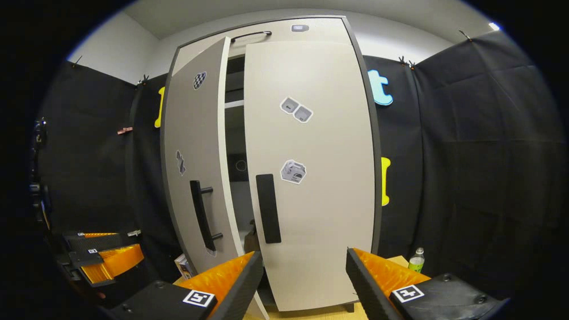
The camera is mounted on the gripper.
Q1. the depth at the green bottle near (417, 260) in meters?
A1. 0.467 metres.

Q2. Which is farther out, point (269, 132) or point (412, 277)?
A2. Point (269, 132).

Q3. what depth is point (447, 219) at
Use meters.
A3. 0.682 metres.

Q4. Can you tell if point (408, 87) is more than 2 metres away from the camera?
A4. Nope.

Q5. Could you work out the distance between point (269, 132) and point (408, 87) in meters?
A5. 1.198 metres.

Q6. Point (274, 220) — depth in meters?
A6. 0.340 metres.

